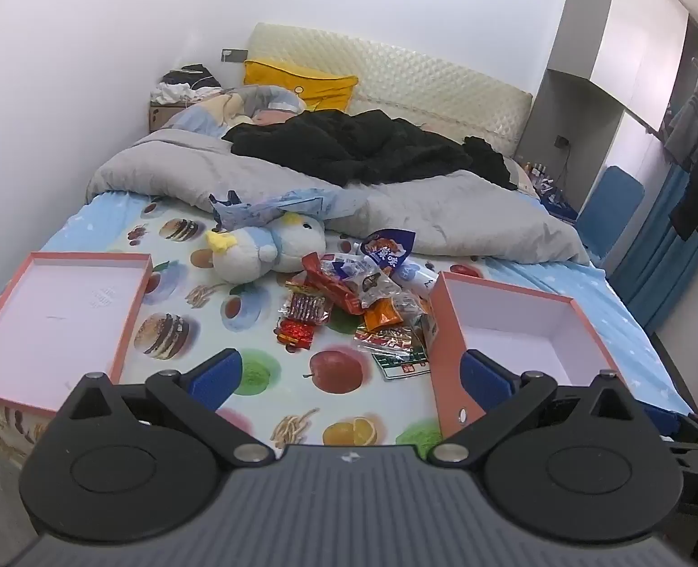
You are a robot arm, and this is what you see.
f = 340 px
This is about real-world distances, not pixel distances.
How far apart, point to point, are point (362,200) and point (296,441)? Answer in a sentence.
The 3D distance between point (362,200) and point (296,441) comes to 19.1 inches.
Camera-to-point (176,62) range? Answer in a sentence.
In camera coordinates, point (176,62) has a depth of 61.6 inches.
Which object, point (296,441) or point (637,346), has more distance to the camera? Answer in a sentence.
Of point (296,441) and point (637,346), the one sitting further away is point (637,346).
Along the camera's optical axis, how much farther is point (123,63) than point (353,226)? Answer in a sentence.
From the viewpoint, point (123,63) is farther than point (353,226) by approximately 9.8 inches.
Which one is more distant from the lens: point (365,302) or point (362,200)? Answer in a sentence.
Between point (365,302) and point (362,200), the object deeper in the scene is point (362,200).
